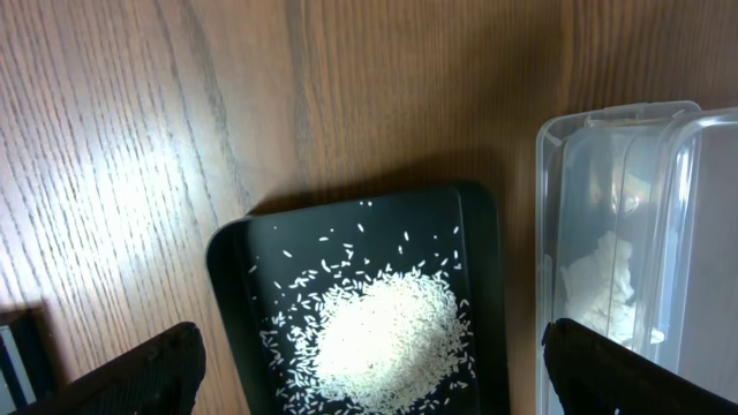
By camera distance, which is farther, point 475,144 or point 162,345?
point 475,144

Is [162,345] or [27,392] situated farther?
[27,392]

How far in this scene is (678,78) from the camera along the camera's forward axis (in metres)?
0.29

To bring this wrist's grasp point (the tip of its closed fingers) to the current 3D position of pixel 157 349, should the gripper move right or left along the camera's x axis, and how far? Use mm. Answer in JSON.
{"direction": "left", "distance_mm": 43}

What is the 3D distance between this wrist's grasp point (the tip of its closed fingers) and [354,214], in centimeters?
17.9

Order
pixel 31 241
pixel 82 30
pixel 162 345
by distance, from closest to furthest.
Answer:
pixel 162 345, pixel 82 30, pixel 31 241

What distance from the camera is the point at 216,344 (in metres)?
0.28

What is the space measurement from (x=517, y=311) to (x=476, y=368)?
6.0 centimetres

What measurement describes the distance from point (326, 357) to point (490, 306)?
5.35 inches

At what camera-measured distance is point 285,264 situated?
272 mm

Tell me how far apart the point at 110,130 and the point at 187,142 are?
0.05 meters

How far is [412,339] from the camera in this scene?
11.98 inches

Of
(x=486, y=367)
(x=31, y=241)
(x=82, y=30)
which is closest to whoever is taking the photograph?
(x=82, y=30)

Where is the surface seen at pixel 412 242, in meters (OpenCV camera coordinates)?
(0.031, 0.026, 0.284)

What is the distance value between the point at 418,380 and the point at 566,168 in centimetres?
21.0

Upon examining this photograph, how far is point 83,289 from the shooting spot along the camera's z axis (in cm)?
25.6

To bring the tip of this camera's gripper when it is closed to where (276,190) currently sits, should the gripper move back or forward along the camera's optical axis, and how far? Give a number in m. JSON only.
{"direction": "forward", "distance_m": 0.166}

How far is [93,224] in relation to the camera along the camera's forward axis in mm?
247

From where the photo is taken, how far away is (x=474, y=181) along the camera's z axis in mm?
275

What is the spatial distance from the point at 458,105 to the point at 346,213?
0.366ft

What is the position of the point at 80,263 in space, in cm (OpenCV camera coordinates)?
(-19.8, 3.8, 25.2)

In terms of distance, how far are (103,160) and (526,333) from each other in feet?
1.15

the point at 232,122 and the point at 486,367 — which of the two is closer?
the point at 232,122

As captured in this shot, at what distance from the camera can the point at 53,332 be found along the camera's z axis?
260mm

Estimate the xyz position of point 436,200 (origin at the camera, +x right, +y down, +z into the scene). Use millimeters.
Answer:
(48, -6, 279)

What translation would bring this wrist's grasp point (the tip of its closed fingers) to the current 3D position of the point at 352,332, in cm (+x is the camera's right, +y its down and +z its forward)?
(-1.4, 6.4, 19.9)

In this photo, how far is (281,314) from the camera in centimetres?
28.1
